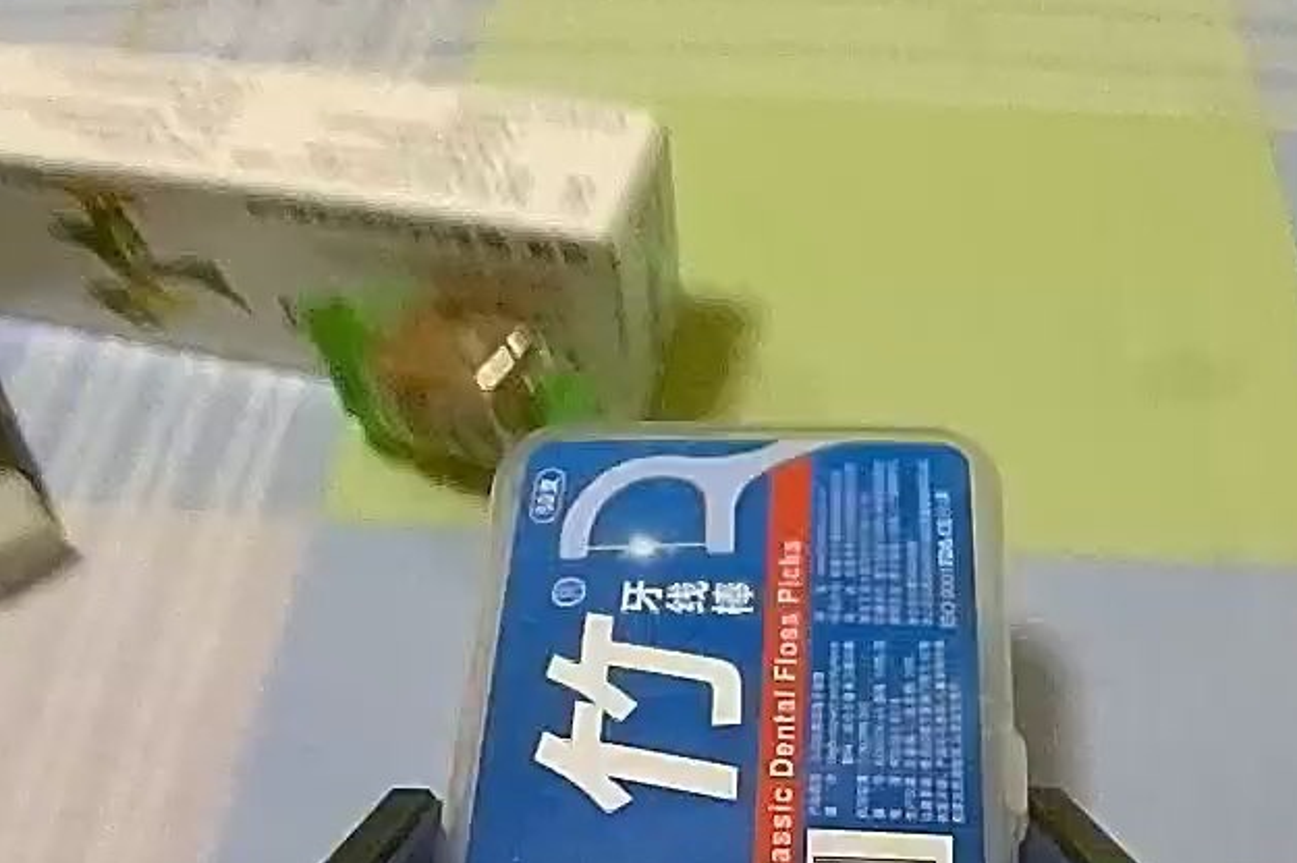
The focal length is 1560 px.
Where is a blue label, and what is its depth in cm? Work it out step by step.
Pixel: (723, 853)
Endpoints: (472, 796), (982, 789)
Span in the image = sqrt((982 - 472)^2 + (796 - 789)^2) = 510 px
Real span: about 4.2 cm
Depth = focal length * real span / span in the image = 1560 * 4.2 / 510 = 12.8 cm
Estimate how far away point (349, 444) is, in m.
0.22
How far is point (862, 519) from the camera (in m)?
0.14
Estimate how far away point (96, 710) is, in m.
0.20
